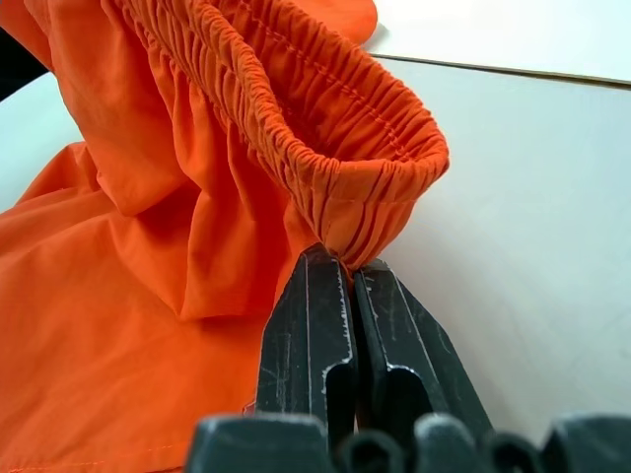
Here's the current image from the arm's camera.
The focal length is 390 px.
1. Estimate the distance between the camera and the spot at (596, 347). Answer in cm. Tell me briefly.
Its depth is about 12.0cm.
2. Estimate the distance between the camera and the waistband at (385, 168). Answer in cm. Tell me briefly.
Its depth is about 6.3cm.
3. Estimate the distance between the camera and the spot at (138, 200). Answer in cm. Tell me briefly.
Its depth is about 17.1cm.
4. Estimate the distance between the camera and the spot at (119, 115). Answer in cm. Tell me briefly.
Its depth is about 15.0cm.
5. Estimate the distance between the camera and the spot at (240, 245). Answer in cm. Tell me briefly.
Its depth is about 12.9cm.
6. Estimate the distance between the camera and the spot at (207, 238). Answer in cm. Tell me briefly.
Its depth is about 13.2cm.
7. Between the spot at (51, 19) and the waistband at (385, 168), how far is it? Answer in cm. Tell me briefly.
Roughly 15.7cm in a straight line.
